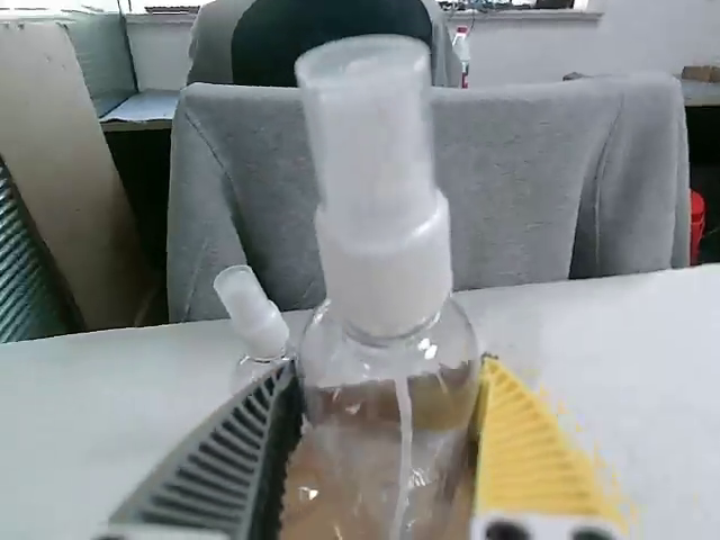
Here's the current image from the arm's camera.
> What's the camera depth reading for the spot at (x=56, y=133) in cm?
122.3 centimeters from the camera.
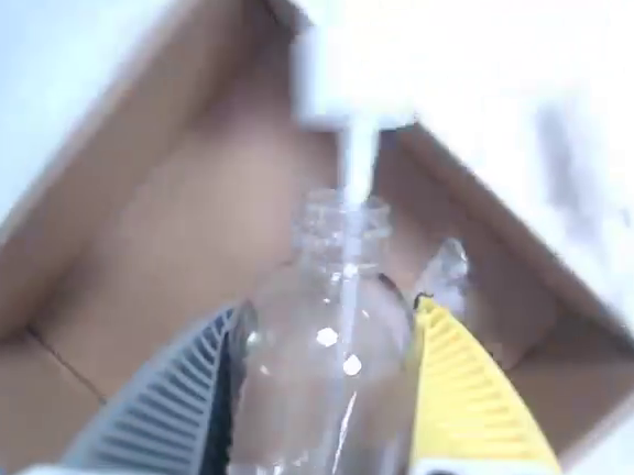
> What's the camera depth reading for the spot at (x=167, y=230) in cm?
19.2 centimeters from the camera.
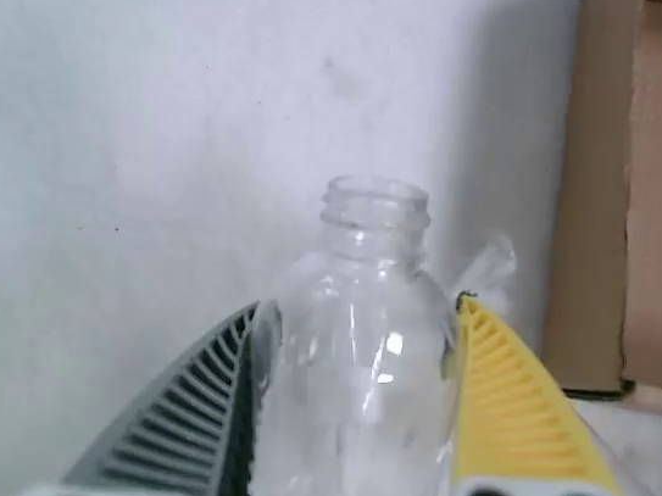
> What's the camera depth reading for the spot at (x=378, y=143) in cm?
21.8 centimeters from the camera.
